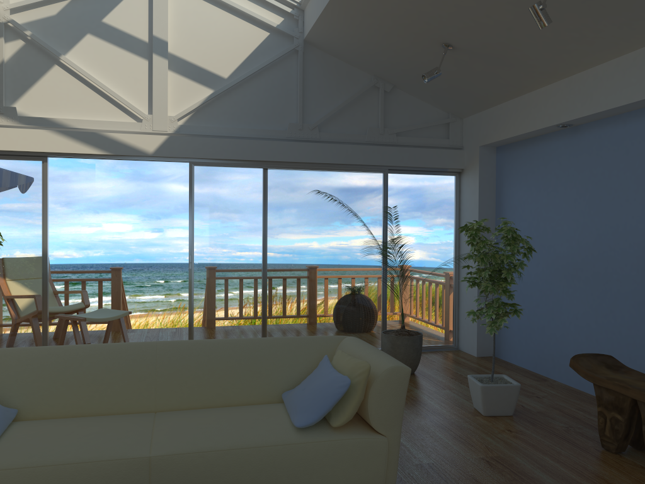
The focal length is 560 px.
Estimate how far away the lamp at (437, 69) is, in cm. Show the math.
Opposite edges: (450, 44), (425, 83)
Physical size ≈ 39.0 cm
Size in the image = √((450 - 425)² + (83 - 44)²) = 46 px
Depth = focal length · physical size / size in the image = 560 · 39.0 / 46 = 474.8 cm
